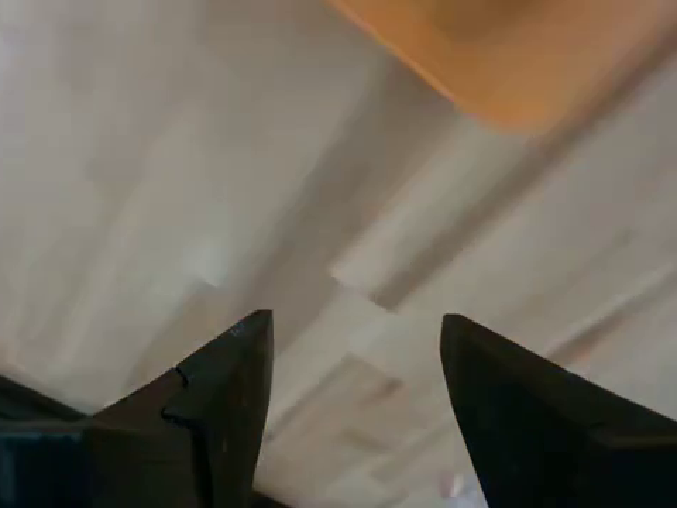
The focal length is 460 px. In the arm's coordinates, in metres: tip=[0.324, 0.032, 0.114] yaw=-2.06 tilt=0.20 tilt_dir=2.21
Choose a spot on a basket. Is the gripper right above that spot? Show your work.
Basket: at (531, 58)
Where the gripper would land: (366, 171)
Error right in the image ≈ 0.062 m
Error up in the image ≈ 0.049 m
Image right, in the arm's axes = (cos(yaw), sin(yaw)) = (cos(-2.06), sin(-2.06)) = (-0.470, -0.883)
Image up, in the arm's axes = (-sin(yaw), cos(yaw)) = (0.883, -0.470)
Move = error right · image right + error up · image up = 0.062 · (-0.470, -0.883) + 0.049 · (0.883, -0.470) = (0.014, -0.078) m
Target = tip + move = (0.324, 0.032) + (0.014, -0.078) = (0.338, -0.046) m
Length of the move = √(0.014² + (-0.078)²) = 0.079 m
Lined up (within 0.02 m)? 0.079 ≥ 0.02, so no
